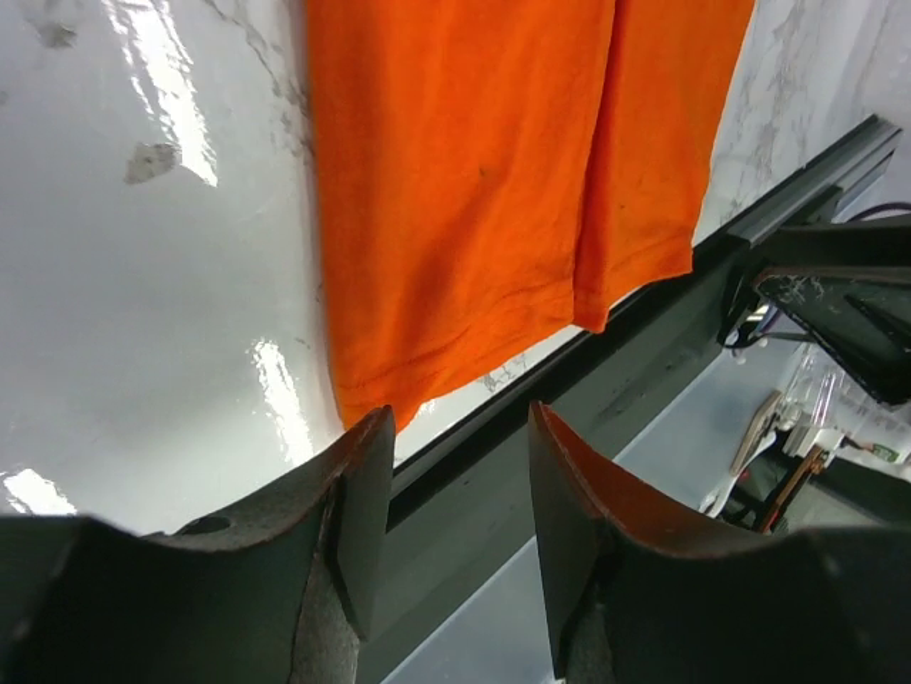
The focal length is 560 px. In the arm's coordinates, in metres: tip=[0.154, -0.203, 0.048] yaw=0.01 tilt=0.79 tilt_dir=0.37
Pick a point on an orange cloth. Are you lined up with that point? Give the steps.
Orange cloth: at (514, 150)
Spot straight below the gripper: (376, 354)
Error right in the picture: about 0.060 m
Error up in the picture: about 0.048 m
Picture right, in the arm's axes = (cos(yaw), sin(yaw)) = (cos(0.01), sin(0.01)) = (1.000, 0.010)
Picture up, in the arm's axes = (-sin(yaw), cos(yaw)) = (-0.010, 1.000)
Move = error right * picture right + error up * picture up = 0.060 * (1.000, 0.010) + 0.048 * (-0.010, 1.000) = (0.060, 0.049) m
Target = tip + move = (0.154, -0.203) + (0.060, 0.049) = (0.214, -0.154) m
Distance to move = sqrt(0.060^2 + 0.049^2) = 0.077 m
Lined up (within 0.02 m)? 0.077 >= 0.02, so no
